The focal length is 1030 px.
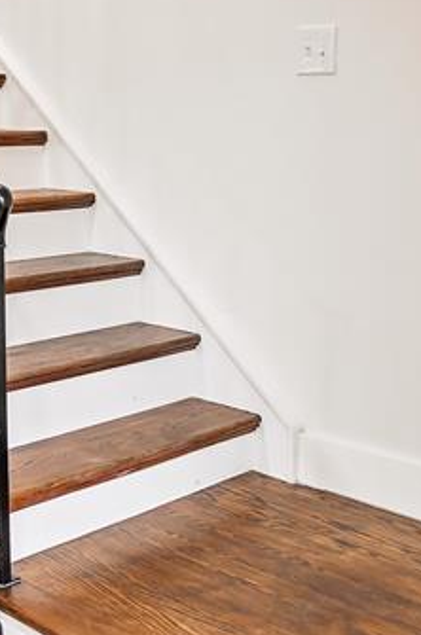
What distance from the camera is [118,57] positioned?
3.08 m

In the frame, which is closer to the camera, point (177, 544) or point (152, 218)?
point (177, 544)

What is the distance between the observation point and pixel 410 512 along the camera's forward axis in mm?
2597

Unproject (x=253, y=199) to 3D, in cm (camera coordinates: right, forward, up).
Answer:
(11, 280, 32)

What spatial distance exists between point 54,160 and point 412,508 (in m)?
1.58

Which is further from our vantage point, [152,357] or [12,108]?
[12,108]

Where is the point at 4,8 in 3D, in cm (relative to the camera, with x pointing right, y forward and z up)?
(-70, 343, 105)

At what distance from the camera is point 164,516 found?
2.53 metres

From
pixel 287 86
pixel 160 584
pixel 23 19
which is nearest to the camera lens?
pixel 160 584

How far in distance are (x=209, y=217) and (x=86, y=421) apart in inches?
27.0

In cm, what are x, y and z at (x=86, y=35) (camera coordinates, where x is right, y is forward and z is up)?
(-39, 317, 88)

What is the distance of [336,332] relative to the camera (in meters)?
2.68

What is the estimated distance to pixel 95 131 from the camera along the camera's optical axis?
10.5ft

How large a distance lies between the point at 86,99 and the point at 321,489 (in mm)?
1406

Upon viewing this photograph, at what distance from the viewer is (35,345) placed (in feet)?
9.12

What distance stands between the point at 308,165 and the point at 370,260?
300 mm

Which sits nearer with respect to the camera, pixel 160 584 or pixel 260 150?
pixel 160 584

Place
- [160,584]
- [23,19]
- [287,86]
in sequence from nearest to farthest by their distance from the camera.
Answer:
[160,584], [287,86], [23,19]

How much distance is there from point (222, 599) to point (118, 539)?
0.36m

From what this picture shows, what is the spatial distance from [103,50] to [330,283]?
1.07m

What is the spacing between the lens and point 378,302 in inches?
102

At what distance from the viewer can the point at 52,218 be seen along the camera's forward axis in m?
3.13

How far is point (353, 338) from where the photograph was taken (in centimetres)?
265
